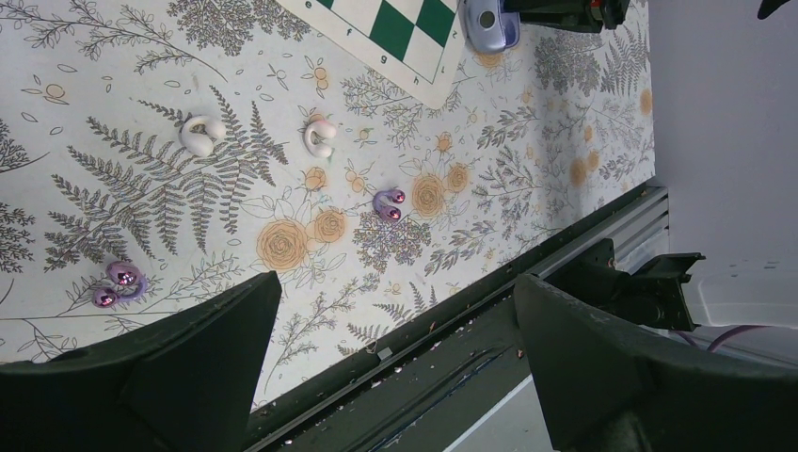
**Question:** Sweeping upward from the bottom border of the picture, would the white earbud at (x=198, y=143) be reached before the purple earbud at (x=389, y=212)?
**Answer:** no

**Question:** If the picture were rotated 90 degrees to the right, would the white earbud at (x=198, y=143) sit below or above the purple earbud at (x=389, y=212)?
**Answer:** above

**Question:** Of the two sideways gaps around the white earbud at (x=198, y=143), is the gap to the left border the smaller one?
**Answer:** yes

